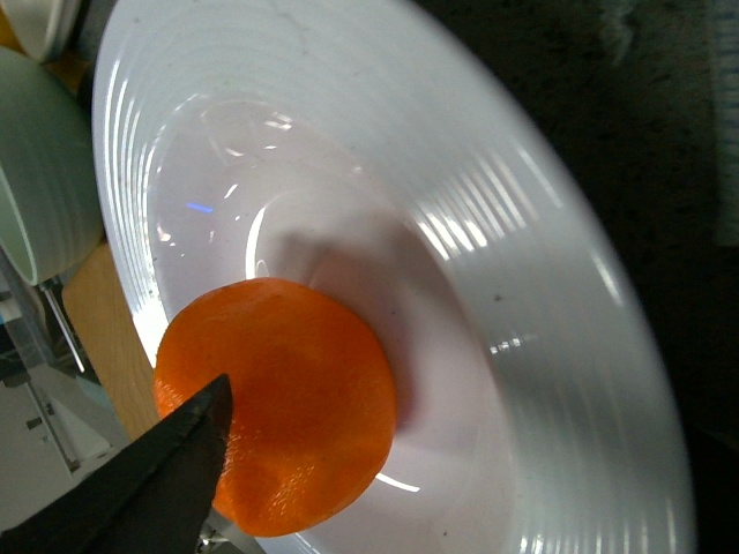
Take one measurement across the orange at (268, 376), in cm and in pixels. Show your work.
Actual size ≈ 6.9 cm
Endpoints: (217, 289), (345, 506)
Apparent size = √((345 − 217)² + (506 − 289)²) = 252 px
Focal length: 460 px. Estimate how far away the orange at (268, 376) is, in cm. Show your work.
Depth = focal length × actual size ÷ apparent size = 460 × 6.9 ÷ 252 = 12.6 cm
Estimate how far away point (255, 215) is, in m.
0.154
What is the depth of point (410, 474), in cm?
14.7
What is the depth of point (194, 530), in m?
0.083
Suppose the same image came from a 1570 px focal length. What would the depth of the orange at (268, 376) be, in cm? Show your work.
Depth = focal length × actual size ÷ apparent size = 1570 × 6.9 ÷ 252 = 43.0 cm
